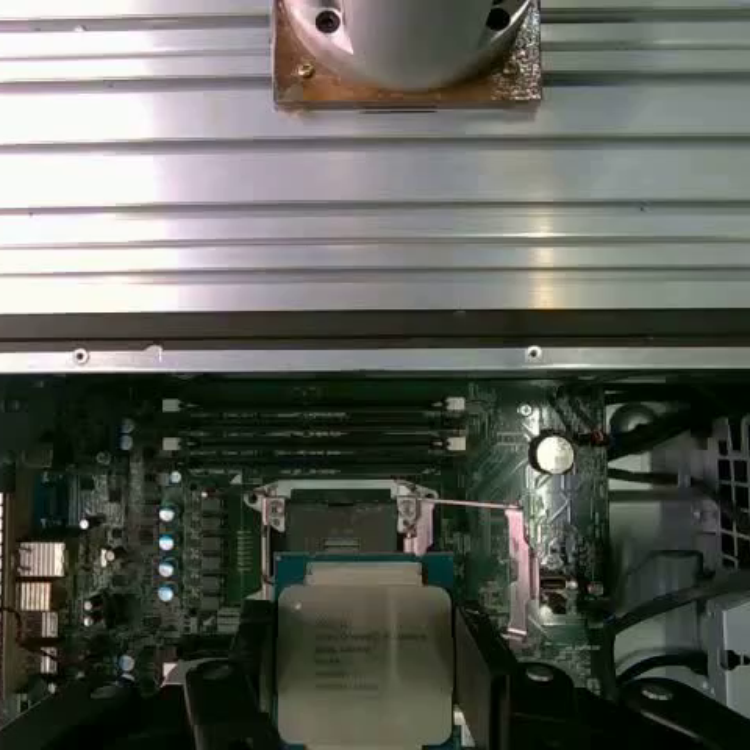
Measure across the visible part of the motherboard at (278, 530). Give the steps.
True span ~ 30.4 cm
Edges: (30, 529), (607, 533)
Span in pixels = sqrt((607 - 30)**2 + (533 - 529)**2) = 577 px
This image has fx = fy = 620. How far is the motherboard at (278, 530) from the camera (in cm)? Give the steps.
Distance = focal length * true span / span in pixels = 620 * 30.4 / 577 = 32.7 cm
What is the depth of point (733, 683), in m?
0.242
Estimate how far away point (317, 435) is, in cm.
33.2
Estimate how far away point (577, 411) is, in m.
0.332
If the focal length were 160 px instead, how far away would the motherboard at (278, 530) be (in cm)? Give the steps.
Distance = focal length * true span / span in pixels = 160 * 30.4 / 577 = 8.4 cm
